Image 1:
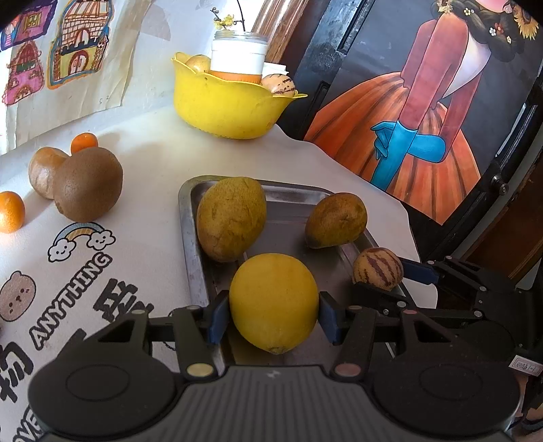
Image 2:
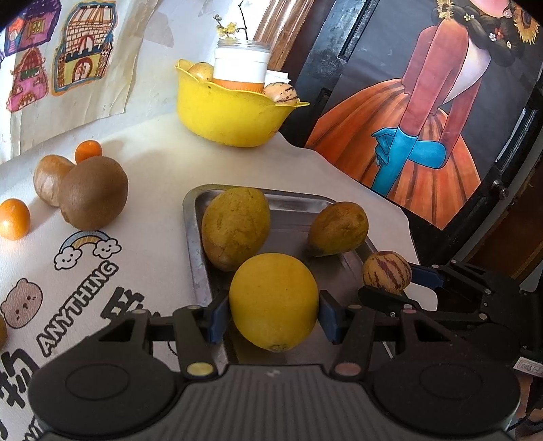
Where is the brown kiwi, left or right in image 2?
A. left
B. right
A
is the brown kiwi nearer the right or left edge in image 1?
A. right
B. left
B
